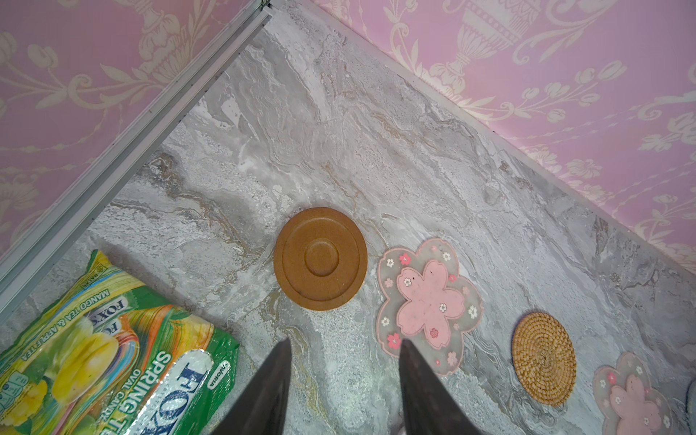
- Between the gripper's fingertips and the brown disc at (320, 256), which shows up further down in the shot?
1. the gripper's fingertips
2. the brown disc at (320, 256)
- 1
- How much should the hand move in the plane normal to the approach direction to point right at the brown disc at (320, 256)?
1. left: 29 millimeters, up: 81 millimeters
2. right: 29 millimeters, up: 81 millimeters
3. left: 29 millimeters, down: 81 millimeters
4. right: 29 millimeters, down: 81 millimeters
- 3
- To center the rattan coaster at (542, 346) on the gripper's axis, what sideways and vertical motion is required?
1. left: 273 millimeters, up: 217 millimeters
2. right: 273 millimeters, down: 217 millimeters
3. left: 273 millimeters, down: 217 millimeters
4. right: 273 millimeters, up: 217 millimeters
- 2
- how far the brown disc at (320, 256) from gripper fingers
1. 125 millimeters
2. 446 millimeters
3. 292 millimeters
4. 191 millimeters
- 4
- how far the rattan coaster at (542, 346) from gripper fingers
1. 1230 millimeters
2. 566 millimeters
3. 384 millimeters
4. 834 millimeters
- 3
